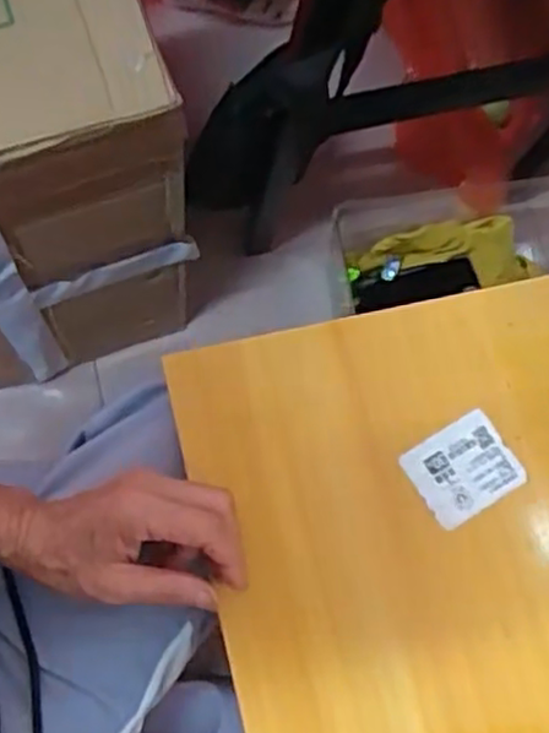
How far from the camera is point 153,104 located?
0.529 metres

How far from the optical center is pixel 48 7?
53.4cm

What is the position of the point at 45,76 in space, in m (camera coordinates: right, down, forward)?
(-0.155, -0.194, 0.523)

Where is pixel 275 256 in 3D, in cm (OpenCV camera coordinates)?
(-0.3, -14.1, 103.5)

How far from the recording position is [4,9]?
1.739 ft

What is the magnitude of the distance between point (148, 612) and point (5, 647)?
8.8 centimetres

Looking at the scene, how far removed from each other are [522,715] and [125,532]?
234 mm

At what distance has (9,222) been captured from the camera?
1.931 feet

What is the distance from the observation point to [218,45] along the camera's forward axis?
1.121 m

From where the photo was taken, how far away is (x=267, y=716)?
415 millimetres

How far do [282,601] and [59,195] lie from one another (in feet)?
1.113

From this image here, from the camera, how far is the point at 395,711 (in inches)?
16.87

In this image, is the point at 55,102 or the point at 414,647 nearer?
the point at 414,647

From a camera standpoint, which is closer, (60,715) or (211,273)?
(60,715)

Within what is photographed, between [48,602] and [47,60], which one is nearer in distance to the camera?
[48,602]

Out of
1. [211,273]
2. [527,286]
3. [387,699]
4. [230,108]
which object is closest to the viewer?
[387,699]

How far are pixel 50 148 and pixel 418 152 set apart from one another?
669 mm

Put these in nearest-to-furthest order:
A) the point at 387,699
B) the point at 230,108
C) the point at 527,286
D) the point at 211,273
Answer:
the point at 387,699 < the point at 527,286 < the point at 230,108 < the point at 211,273

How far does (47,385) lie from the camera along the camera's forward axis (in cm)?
94.0

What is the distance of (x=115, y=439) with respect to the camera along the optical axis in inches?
19.35

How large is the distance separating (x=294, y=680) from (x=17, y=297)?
452 millimetres

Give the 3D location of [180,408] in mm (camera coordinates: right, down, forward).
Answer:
(-56, 24, 455)

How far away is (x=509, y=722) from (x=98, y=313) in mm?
560
